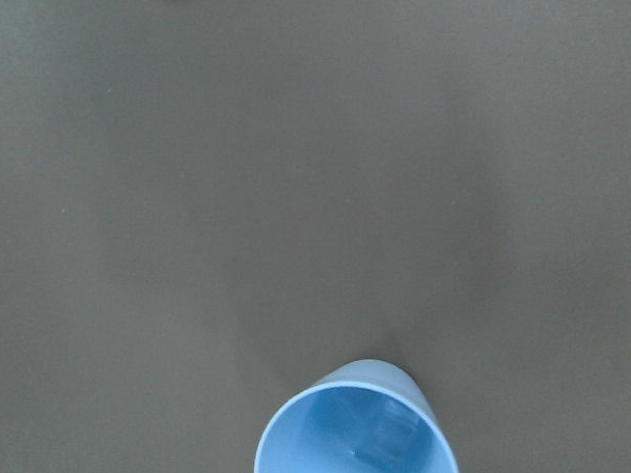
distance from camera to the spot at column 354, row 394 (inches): 10
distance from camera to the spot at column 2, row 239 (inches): 12
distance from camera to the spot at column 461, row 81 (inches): 10
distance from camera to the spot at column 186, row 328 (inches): 11
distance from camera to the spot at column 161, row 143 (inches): 11
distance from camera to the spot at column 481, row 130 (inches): 10
